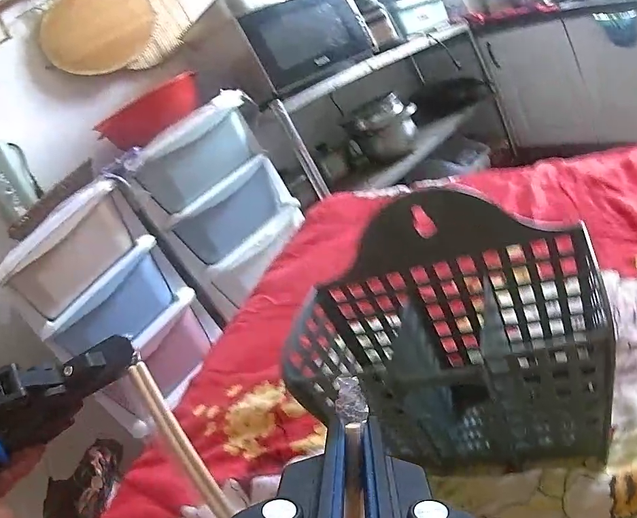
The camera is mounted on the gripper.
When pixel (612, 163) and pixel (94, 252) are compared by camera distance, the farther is pixel (94, 252).
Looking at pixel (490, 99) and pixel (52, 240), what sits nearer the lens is pixel (52, 240).
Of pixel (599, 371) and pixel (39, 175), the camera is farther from pixel (39, 175).
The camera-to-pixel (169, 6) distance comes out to 116.8 cm.
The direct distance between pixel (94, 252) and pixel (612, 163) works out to 95.8 cm.
